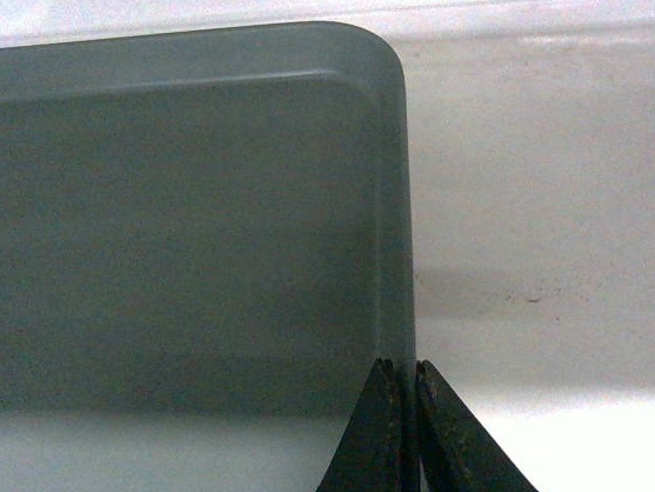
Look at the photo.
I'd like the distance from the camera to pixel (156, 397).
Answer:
114 mm.
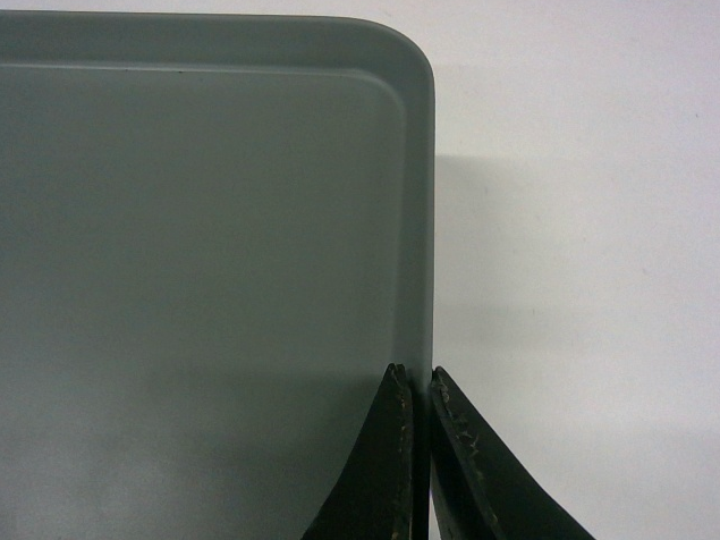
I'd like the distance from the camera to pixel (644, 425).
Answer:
162 mm.
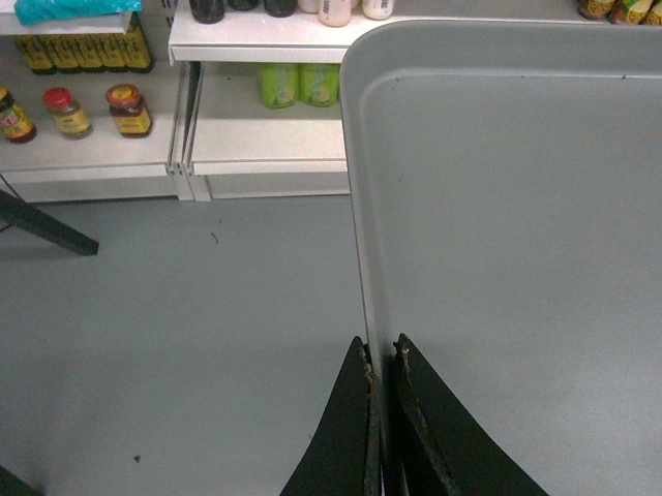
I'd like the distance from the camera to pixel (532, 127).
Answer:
150 mm.
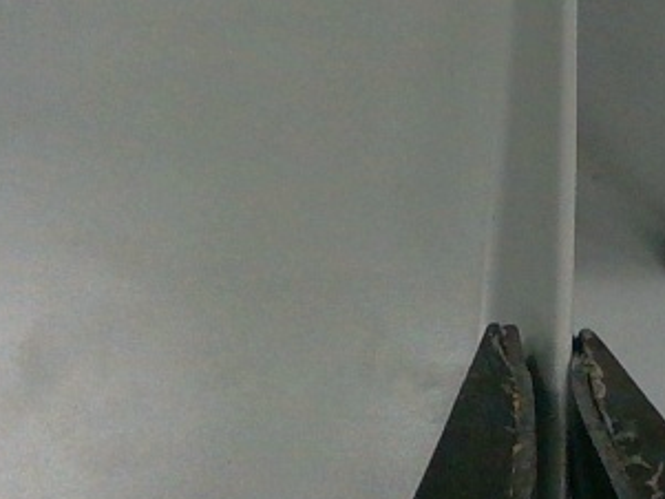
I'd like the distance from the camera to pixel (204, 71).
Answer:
131 mm.
